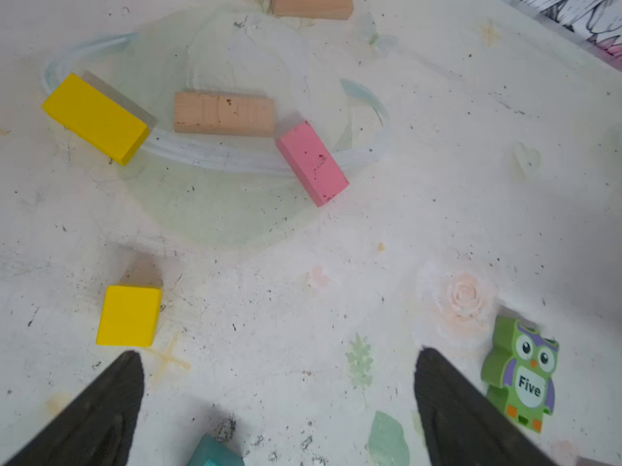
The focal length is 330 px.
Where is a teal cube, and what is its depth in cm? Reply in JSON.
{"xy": [215, 462], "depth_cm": 18.5}
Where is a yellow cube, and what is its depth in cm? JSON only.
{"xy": [130, 315], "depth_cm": 18.8}
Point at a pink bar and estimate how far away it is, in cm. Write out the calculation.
Location: (312, 162)
Opposite edges: (289, 130), (335, 196)
Size in pixels = √((335 - 289)² + (196 - 130)²) = 80 px
True size ≈ 6.0 cm
Distance from the camera = focal length × true size / size in pixels = 330 × 6.0 / 80 = 24.8 cm
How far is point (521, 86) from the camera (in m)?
0.356
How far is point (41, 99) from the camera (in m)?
0.229
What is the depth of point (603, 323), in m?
0.315
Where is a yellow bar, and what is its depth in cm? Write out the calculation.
Location: (97, 119)
Opposite edges: (82, 138), (110, 99)
Size in pixels = √((110 - 82)² + (138 - 99)²) = 48 px
True size ≈ 3.1 cm
Distance from the camera = focal length × true size / size in pixels = 330 × 3.1 / 48 = 21.3 cm
